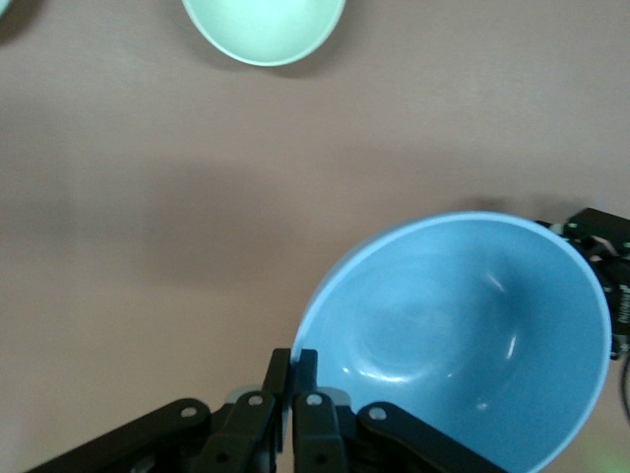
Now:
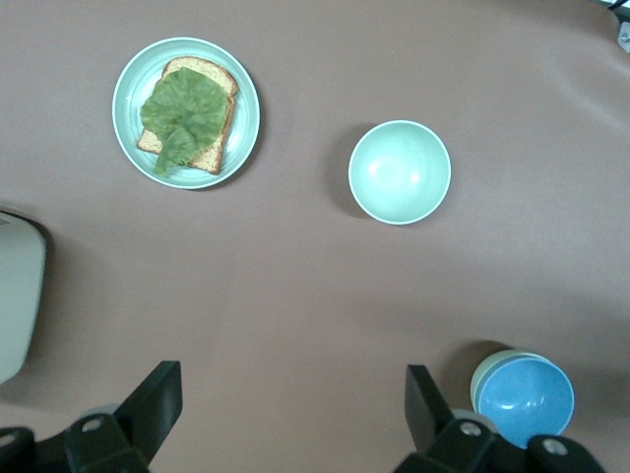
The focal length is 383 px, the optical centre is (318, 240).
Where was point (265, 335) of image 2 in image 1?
[135, 255]
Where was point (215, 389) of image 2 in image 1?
[89, 330]
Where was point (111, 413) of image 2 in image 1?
on the gripper
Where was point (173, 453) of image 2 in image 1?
[61, 408]
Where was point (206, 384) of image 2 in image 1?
[75, 325]
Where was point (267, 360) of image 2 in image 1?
[146, 286]
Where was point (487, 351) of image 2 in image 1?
hidden
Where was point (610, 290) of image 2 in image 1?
[594, 141]
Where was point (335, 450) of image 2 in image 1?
[256, 380]
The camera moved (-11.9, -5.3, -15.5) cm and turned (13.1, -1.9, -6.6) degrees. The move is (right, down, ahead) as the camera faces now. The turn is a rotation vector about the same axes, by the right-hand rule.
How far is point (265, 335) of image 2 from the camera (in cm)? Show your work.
Match in image 1: (135, 255)
Lens distortion: small
Corrected for the turn = (135, 255) rotated by (-13.1, 1.9, 6.6) degrees = (140, 323)
Shift in x = 140 − 265 = -125 px
Pixels from centre = 140 − 318 = -178 px
Depth = (focal length × move right − pixels from centre × move ahead) ÷ shift = (383 × (-11.9) − (-178) × (-15.5)) ÷ (-125) = (-4557.7 − 2759) ÷ (-125) = -7316.7 ÷ (-125) = 58.5 cm
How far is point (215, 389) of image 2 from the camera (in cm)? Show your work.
Match in image 1: (89, 330)
Lens distortion: small
Corrected for the turn = (89, 330) rotated by (-13.1, 1.9, 6.6) degrees = (75, 397)
Shift in x = 75 − 215 = -140 px
Pixels from centre = 75 − 318 = -243 px
Depth = (focal length × move right − pixels from centre × move ahead) ÷ shift = (383 × (-11.9) − (-243) × (-15.5)) ÷ (-140) = (-4557.7 − 3766.5) ÷ (-140) = -8324.2 ÷ (-140) = 59.5 cm
